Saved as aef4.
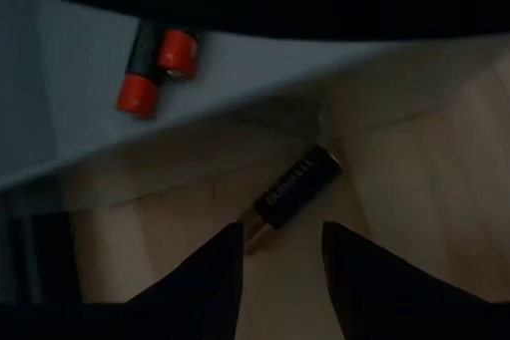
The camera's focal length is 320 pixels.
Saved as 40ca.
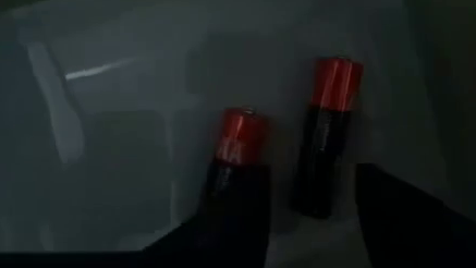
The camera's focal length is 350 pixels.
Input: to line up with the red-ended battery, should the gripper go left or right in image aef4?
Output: left
